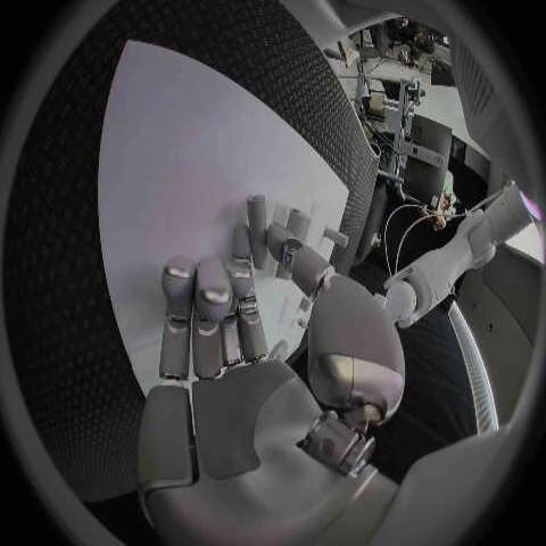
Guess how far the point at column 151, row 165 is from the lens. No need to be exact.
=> About 7 centimetres.
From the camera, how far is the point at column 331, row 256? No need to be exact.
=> About 37 centimetres.
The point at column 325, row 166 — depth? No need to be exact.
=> About 20 centimetres.
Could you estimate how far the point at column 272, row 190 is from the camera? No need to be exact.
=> About 15 centimetres.
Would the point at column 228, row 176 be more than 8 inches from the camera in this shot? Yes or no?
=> No.
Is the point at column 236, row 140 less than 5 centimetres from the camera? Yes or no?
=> No.
